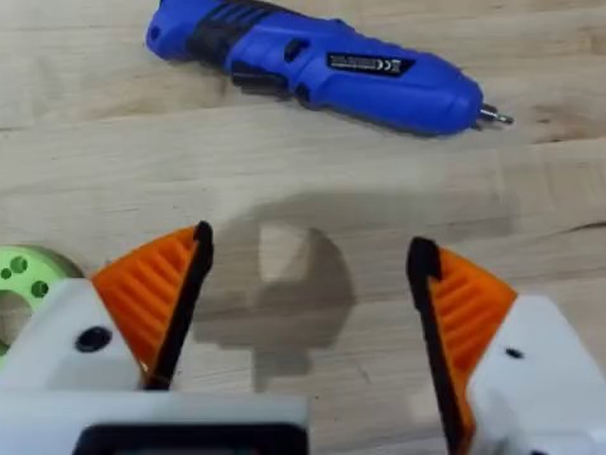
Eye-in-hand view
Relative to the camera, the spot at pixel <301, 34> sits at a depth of 10.5 in.
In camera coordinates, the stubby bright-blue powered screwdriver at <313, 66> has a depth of 10.5 in.
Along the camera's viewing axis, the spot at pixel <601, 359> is 11.8 in out.
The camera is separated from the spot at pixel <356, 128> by 12.0 in.
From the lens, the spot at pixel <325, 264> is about 11.7 in away.
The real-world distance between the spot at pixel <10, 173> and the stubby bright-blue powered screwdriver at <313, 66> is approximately 8.0 in.
